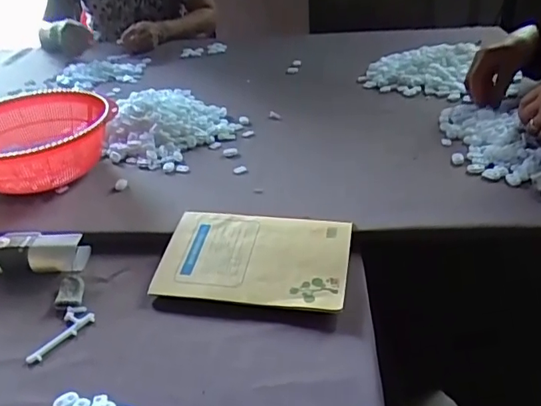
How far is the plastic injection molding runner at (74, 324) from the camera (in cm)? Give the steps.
Edges: (25, 362), (92, 312)
Physical span ~ 8.5 cm
Span in pixels = sqrt((92 - 25)**2 + (362 - 312)**2) = 84 px
Focal length ~ 530 px
Depth = focal length * physical span / span in pixels = 530 * 8.5 / 84 = 53.6 cm
